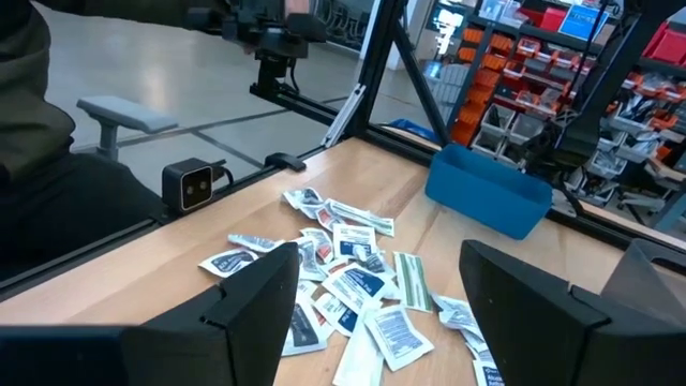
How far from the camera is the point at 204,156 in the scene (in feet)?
7.19

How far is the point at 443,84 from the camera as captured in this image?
2544mm

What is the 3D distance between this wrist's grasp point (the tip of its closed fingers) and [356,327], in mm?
214

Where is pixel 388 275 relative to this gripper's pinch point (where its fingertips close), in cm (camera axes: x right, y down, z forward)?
(3.5, 6.8, 26.1)

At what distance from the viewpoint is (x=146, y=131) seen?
0.87 m

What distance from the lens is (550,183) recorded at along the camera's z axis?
614mm

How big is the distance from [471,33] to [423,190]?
2.17 meters

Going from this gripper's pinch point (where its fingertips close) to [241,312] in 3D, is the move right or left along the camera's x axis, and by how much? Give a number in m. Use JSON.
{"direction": "left", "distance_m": 0.030}

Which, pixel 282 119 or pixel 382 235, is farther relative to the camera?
pixel 282 119

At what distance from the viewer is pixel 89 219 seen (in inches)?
24.33

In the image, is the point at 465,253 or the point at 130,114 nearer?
the point at 465,253

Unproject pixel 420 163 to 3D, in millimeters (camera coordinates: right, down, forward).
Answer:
(152, -61, 700)

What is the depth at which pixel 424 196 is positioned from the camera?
58.0 centimetres

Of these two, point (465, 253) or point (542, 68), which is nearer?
point (465, 253)

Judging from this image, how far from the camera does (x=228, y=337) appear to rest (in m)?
0.06

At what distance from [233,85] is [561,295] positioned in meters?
3.96

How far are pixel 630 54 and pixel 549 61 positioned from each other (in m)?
1.76

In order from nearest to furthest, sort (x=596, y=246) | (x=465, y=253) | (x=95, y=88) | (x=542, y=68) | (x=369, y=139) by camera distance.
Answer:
(x=465, y=253) → (x=596, y=246) → (x=369, y=139) → (x=542, y=68) → (x=95, y=88)

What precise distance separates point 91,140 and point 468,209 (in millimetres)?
2054

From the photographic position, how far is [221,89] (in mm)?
3408

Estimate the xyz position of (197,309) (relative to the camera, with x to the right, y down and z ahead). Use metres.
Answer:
(-0.027, 0.021, 0.063)

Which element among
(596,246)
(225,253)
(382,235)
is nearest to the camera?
(225,253)

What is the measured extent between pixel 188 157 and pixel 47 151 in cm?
156.9

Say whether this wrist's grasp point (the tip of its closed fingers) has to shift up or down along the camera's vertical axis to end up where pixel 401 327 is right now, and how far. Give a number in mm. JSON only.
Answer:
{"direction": "down", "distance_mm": 104}

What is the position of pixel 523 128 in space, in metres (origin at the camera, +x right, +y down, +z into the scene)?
(1.099, -0.403, 2.125)

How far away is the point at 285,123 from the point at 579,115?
274.0cm

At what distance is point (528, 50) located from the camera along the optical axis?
204.6 centimetres
